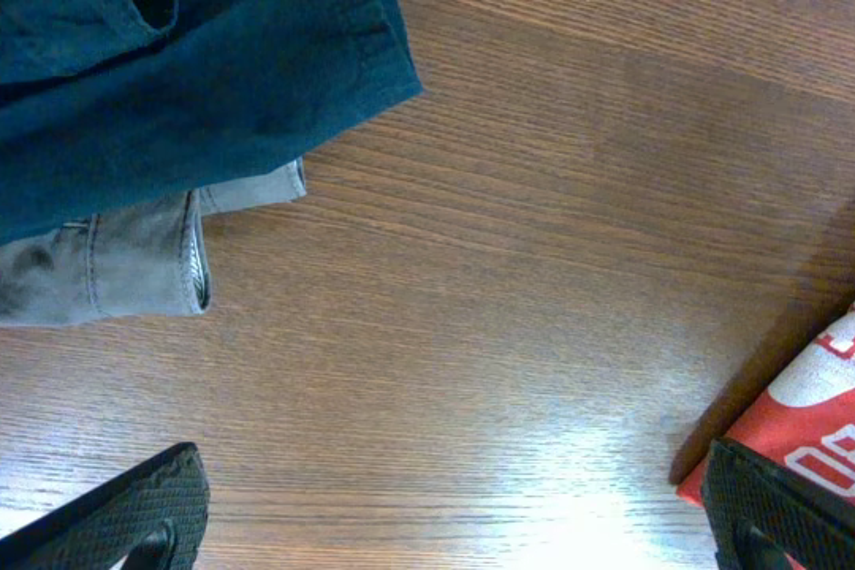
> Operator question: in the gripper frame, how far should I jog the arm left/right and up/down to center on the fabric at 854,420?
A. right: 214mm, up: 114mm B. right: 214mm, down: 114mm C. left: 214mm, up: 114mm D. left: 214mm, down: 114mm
B.
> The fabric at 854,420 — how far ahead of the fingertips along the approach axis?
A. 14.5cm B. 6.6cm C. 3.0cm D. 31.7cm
A.
